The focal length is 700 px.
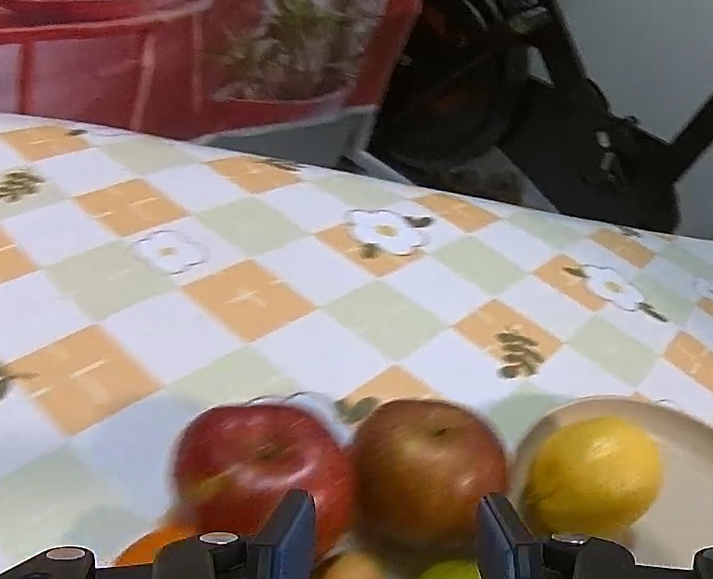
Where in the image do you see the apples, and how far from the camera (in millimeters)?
(267,463), 232 millimeters

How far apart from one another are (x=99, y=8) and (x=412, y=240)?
61.9 cm

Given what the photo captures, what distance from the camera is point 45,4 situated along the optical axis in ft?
2.518

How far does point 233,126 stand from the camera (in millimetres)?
1184

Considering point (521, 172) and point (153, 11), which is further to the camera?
point (521, 172)

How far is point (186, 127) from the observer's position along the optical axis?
109.7 centimetres

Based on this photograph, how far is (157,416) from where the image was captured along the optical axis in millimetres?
305

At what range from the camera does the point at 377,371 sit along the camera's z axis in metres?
0.370

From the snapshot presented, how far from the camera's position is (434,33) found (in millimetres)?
1417

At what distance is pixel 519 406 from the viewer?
377 millimetres

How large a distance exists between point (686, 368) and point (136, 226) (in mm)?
382

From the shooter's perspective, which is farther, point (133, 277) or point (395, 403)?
point (133, 277)

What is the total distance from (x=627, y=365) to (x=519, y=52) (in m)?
1.050

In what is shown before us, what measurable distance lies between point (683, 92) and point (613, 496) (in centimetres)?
136.6

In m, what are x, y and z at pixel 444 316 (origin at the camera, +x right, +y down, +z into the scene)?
(0.054, 0.016, 0.427)

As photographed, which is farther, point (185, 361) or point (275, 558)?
point (185, 361)

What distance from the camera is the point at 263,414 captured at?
0.247 meters

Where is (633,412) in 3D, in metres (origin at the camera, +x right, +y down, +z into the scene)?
(0.152, 0.066, 0.359)

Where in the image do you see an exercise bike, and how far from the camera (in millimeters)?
(585, 90), 1141 millimeters
